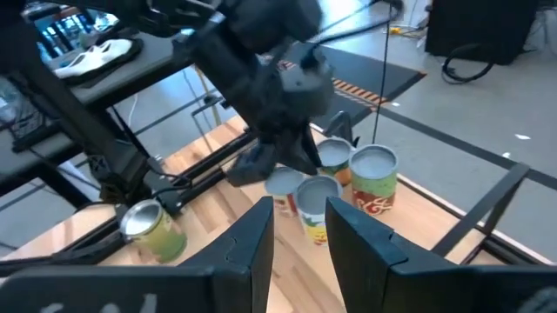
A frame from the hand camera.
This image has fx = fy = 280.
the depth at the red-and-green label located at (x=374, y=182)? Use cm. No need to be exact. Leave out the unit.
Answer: 37
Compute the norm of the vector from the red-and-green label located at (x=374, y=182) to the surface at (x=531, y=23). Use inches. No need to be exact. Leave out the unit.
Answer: 86
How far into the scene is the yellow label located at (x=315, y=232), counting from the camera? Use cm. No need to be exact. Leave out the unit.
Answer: 37
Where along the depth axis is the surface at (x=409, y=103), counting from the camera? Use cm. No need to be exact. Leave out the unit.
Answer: 196
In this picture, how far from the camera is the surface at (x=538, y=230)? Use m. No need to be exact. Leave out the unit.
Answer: 1.20
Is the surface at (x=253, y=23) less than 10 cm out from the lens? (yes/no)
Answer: no
